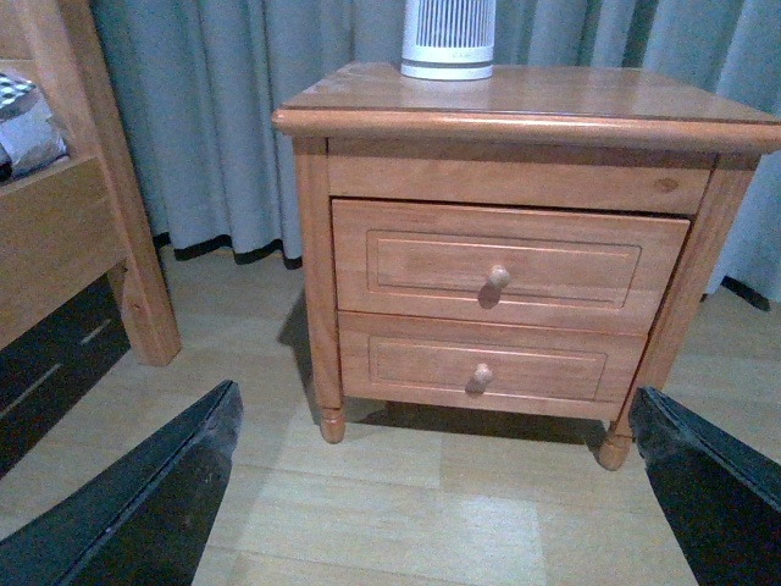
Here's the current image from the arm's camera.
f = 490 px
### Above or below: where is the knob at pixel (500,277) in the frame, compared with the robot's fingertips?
In the frame, the knob at pixel (500,277) is above the robot's fingertips.

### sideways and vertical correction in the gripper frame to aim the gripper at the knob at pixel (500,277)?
The in-plane displacement from the gripper axis to the knob at pixel (500,277) amounts to 4.3 inches right and 6.6 inches down.

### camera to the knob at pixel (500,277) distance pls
The knob at pixel (500,277) sits about 20.4 inches away.

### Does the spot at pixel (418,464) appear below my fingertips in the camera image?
Yes.

